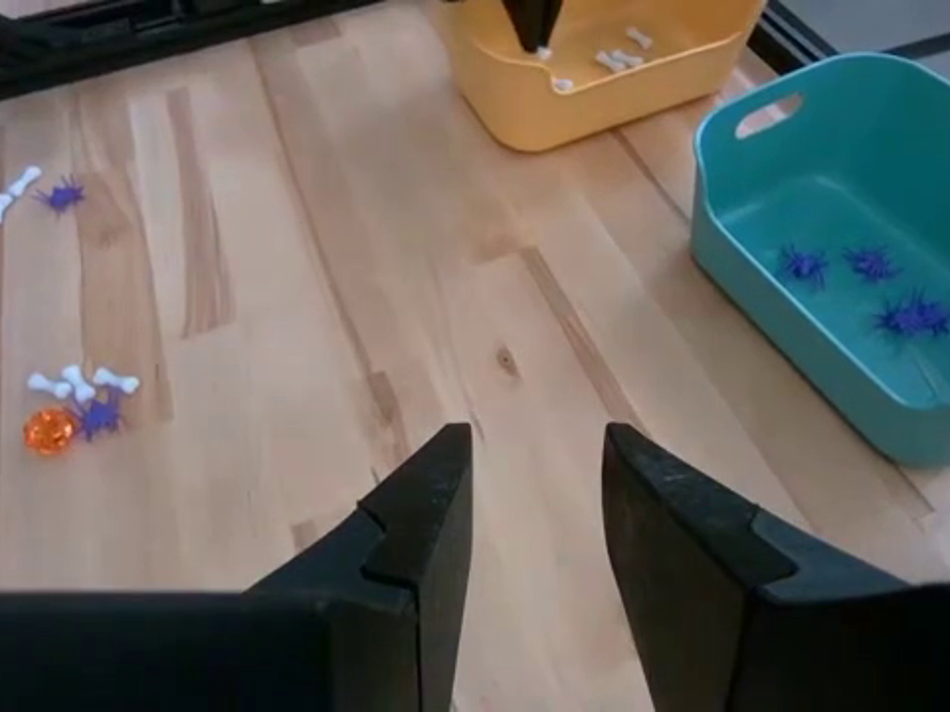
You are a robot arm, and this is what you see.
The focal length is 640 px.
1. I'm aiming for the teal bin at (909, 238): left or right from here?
right
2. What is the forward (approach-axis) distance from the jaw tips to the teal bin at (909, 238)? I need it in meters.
0.271
